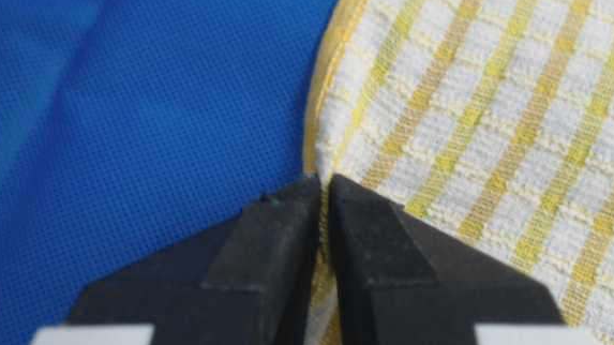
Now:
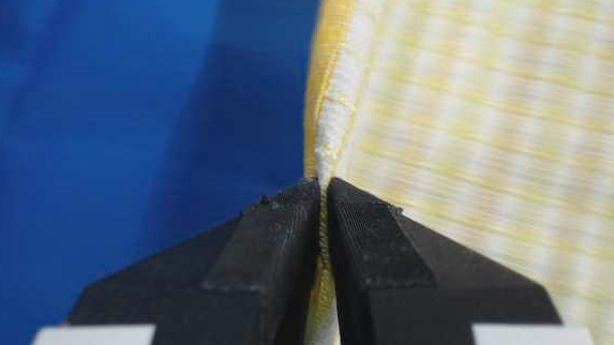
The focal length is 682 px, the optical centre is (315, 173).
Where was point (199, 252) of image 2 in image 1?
on the gripper
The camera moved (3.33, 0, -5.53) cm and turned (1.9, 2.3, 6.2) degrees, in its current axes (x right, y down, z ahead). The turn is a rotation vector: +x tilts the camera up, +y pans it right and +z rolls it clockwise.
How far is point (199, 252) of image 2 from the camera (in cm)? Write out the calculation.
Match in image 1: it moves with the camera, so can't triangulate
Depth by eye ≈ 9.5 cm
